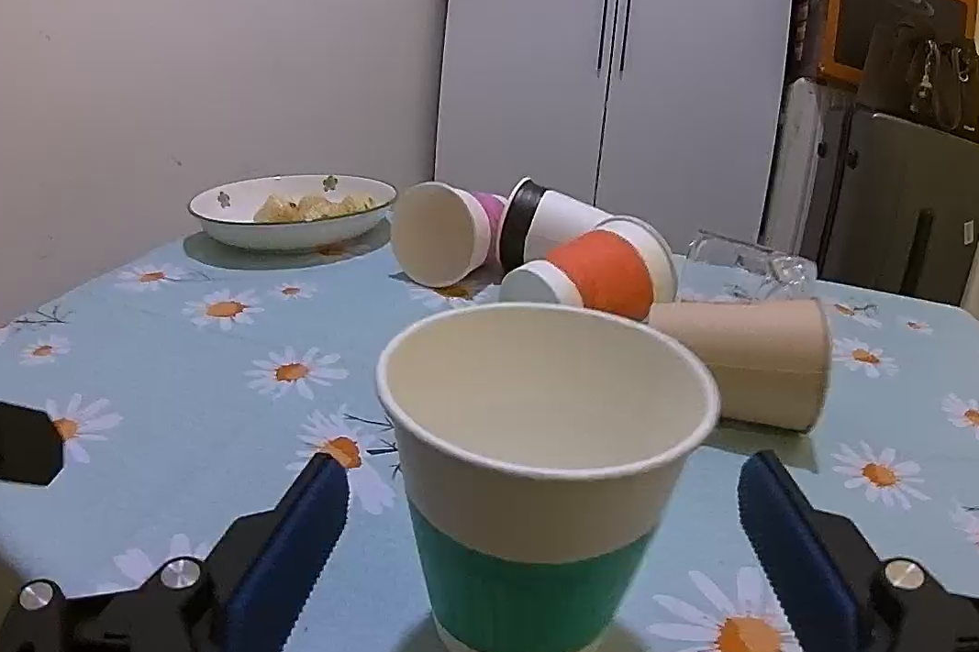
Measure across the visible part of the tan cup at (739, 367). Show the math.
Physical size ≈ 5.5 cm
Endpoints: (738, 303), (741, 419)
Apparent size = √((741 - 738)² + (419 - 303)²) = 116 px
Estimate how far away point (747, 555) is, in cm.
18.7
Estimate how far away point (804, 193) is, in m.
1.305
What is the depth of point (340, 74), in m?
1.103
